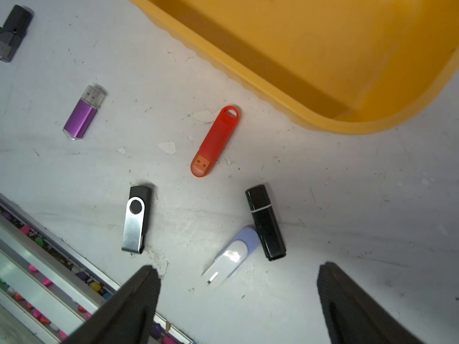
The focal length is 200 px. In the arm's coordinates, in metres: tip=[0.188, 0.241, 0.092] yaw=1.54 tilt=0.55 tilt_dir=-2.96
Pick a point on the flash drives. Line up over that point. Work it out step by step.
Flash drives: at (216, 139)
Going straight down, the gripper lands at: (249, 232)
Gap right in the picture ≈ -0.028 m
Gap up in the picture ≈ 0.072 m
Picture right, in the arm's axes = (cos(yaw), sin(yaw)) = (cos(1.54), sin(1.54)) = (0.031, 1.000)
Picture up, in the arm's axes = (-sin(yaw), cos(yaw)) = (-1.000, 0.031)
Move = gap right · picture right + gap up · picture up = -0.028 · (0.031, 1.000) + 0.072 · (-1.000, 0.031) = (-0.073, -0.026) m
Target = tip + move = (0.188, 0.241) + (-0.073, -0.026) = (0.115, 0.215) m
Distance to move = √((-0.073)² + (-0.026)²) = 0.077 m
Lined up already (within 0.02 m)? 0.077 ≥ 0.02, so no
